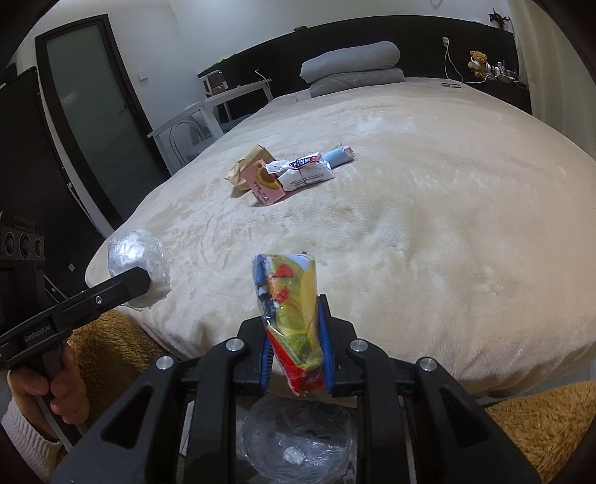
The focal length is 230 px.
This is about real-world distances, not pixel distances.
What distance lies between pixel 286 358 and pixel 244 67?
2.266 meters

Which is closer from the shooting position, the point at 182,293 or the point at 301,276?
the point at 301,276

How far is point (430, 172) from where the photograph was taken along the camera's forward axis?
0.903 feet

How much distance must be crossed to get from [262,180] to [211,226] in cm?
11.5

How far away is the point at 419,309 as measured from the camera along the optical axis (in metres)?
0.161

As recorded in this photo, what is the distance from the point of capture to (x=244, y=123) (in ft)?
3.614

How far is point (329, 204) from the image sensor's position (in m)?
0.276

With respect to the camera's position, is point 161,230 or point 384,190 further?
point 161,230

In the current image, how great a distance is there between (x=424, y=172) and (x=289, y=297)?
29.9 centimetres

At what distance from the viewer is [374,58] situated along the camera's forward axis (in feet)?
3.217

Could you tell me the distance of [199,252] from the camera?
31.6 centimetres

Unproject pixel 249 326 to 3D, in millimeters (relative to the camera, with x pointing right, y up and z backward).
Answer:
(-19, -33, -90)

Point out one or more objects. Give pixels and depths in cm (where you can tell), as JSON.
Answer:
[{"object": "colourful snack wrapper", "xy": [289, 309], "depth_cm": 8.1}, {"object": "clear-lined bin", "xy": [298, 443]}]

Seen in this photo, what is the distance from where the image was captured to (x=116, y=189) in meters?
1.135

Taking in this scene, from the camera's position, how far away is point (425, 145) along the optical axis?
328 mm

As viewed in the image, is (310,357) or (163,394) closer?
(163,394)

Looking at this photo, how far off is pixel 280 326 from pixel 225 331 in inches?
6.45

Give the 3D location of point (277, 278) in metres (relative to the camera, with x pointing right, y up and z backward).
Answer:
(-0.006, -0.012, -0.085)
